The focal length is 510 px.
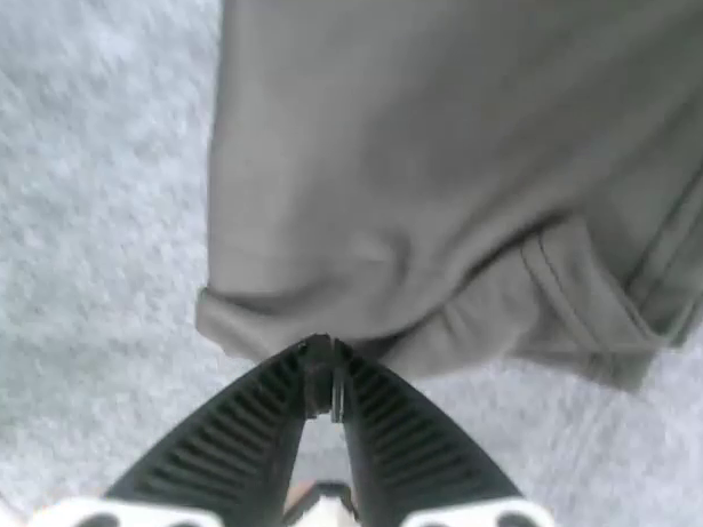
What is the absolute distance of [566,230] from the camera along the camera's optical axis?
0.177 metres

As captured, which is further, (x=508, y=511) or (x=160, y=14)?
(x=160, y=14)

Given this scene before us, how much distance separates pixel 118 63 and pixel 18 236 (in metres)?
0.079

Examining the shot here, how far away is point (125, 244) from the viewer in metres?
0.193

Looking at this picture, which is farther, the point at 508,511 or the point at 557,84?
the point at 557,84

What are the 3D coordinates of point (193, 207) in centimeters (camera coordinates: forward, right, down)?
(18.5, -5.6, -2.0)

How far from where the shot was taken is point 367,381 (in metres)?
0.114

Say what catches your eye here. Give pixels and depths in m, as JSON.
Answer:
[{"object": "grey shirt", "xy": [445, 165], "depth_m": 0.163}]

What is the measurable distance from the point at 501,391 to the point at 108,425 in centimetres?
17.8

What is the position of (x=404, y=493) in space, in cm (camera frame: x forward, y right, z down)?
(8.3, 0.8, 3.7)

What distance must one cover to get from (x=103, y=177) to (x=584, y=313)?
6.91 inches

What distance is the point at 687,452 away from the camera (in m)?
0.233

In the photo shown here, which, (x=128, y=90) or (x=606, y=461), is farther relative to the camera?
(x=606, y=461)

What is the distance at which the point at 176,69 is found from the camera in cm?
16.1

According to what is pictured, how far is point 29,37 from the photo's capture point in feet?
0.518

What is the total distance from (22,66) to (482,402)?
21.0cm

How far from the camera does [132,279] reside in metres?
0.201

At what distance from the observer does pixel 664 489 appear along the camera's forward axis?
24.6 centimetres
